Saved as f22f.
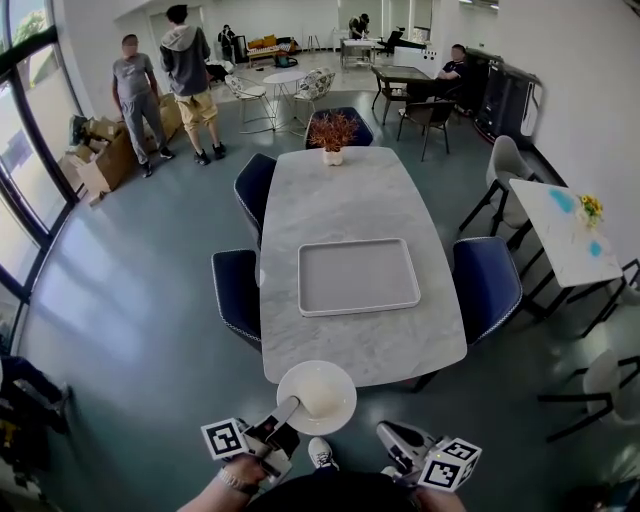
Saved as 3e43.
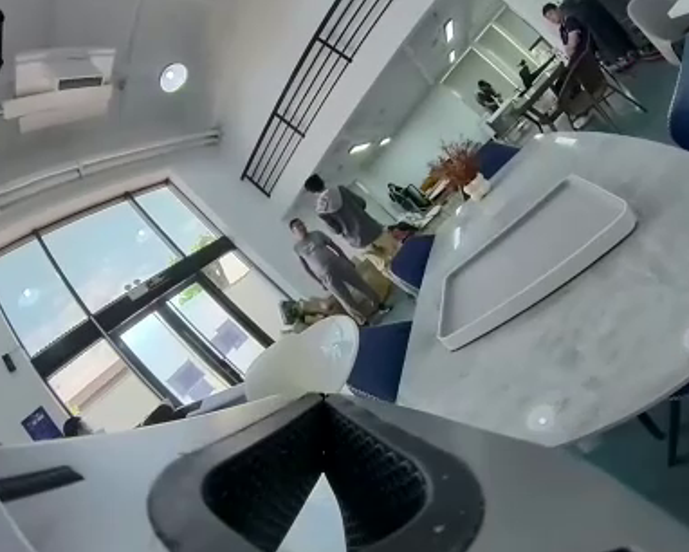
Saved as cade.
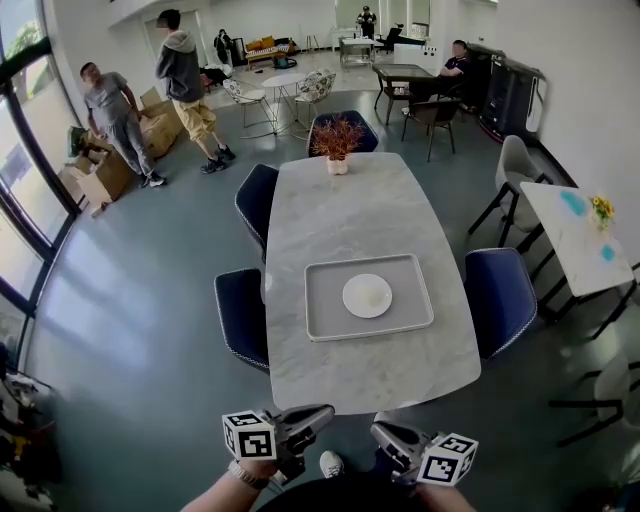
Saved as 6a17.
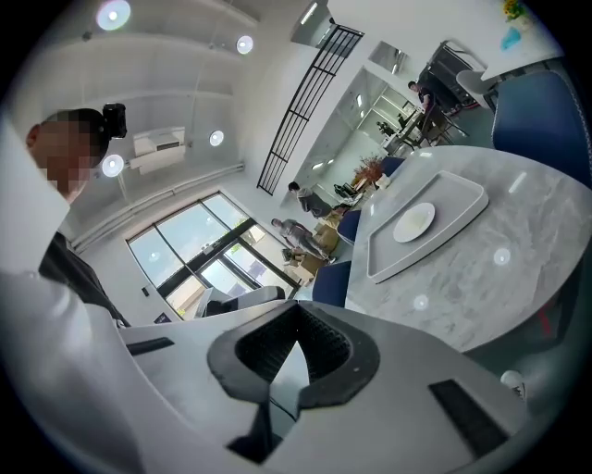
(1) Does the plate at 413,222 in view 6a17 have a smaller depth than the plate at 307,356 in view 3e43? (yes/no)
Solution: no
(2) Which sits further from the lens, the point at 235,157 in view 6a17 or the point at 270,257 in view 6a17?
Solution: the point at 235,157 in view 6a17
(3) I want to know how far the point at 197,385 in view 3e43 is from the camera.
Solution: 2.98 m
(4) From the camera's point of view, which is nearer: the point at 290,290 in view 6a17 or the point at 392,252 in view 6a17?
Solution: the point at 392,252 in view 6a17
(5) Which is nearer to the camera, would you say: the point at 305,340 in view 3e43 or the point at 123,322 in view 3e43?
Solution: the point at 305,340 in view 3e43
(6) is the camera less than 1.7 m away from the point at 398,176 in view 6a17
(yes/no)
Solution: yes
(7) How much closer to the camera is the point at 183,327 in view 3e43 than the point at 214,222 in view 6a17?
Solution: 0.58 m
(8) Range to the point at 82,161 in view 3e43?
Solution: 2.72 m
